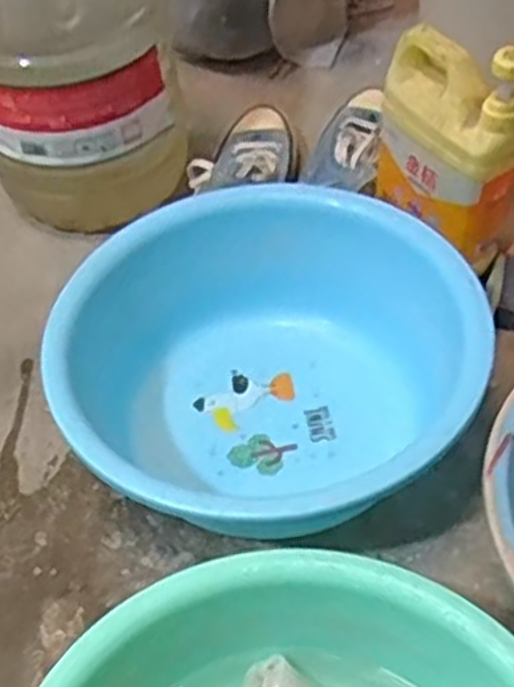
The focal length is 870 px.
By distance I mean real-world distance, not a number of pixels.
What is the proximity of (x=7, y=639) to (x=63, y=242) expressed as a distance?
1.541 feet

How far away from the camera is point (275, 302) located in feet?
2.844

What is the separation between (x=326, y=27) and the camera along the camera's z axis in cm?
125.5

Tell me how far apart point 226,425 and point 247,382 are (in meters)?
0.054

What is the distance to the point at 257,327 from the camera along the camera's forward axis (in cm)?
86.5

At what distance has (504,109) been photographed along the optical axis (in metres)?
0.782

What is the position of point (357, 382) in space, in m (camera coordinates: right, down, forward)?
(0.097, 0.041, 0.842)

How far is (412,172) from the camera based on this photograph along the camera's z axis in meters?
0.873

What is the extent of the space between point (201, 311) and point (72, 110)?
24.3 centimetres

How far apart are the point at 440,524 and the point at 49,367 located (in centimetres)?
35.7

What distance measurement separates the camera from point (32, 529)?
2.501 ft

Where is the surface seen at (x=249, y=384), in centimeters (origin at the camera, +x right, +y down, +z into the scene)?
(-0.8, 4.4, 85.1)

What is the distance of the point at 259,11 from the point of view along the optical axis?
1.181 m

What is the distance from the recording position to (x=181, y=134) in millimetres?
1082

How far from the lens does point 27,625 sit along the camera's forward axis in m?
0.697

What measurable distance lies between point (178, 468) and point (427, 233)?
30.5 centimetres

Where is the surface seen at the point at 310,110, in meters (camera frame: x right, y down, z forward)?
(0.066, -0.283, 1.164)

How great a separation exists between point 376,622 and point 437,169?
443 millimetres
